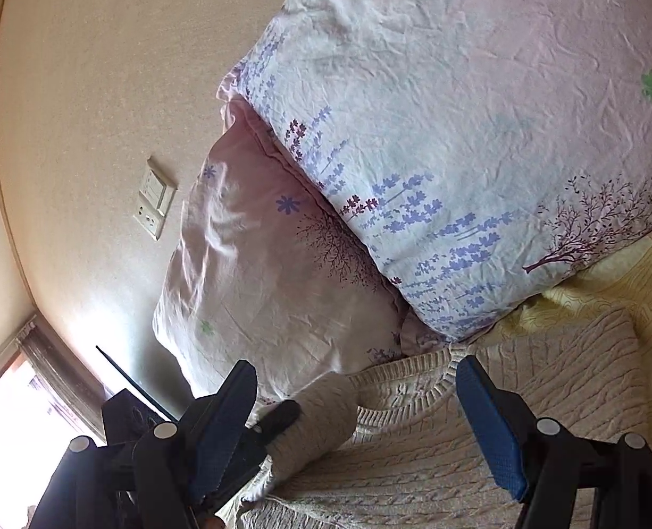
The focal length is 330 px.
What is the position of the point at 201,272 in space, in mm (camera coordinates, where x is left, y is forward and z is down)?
(168, 420, 10)

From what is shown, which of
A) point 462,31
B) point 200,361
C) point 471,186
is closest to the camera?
point 462,31

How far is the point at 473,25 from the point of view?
0.479 ft

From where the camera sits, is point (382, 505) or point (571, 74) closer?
point (571, 74)

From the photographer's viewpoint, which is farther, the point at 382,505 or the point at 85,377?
the point at 85,377

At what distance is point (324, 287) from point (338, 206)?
0.09 m

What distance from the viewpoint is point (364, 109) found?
0.23 meters

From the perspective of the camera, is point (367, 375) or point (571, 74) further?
point (367, 375)

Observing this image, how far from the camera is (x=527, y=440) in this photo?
62mm

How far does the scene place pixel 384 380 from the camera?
35.8 centimetres

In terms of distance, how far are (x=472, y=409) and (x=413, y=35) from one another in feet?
0.71

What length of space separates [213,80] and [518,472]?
48.6cm

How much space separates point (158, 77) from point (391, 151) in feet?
1.38

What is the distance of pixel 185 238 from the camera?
427 mm

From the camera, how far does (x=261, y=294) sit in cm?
36.6

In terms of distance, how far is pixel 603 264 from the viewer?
0.19 meters

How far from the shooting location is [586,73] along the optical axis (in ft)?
0.39

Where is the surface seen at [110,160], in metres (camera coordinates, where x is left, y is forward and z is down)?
(0.462, 0.564, -0.222)

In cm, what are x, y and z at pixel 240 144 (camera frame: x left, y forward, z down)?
(10.2, 35.8, -14.0)

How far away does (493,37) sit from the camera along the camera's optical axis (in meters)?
0.14

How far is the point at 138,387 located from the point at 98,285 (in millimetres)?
379

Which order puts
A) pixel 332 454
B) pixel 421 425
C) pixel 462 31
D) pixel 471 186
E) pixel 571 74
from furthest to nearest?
pixel 332 454 > pixel 421 425 > pixel 471 186 > pixel 462 31 > pixel 571 74

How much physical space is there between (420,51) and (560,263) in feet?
0.61
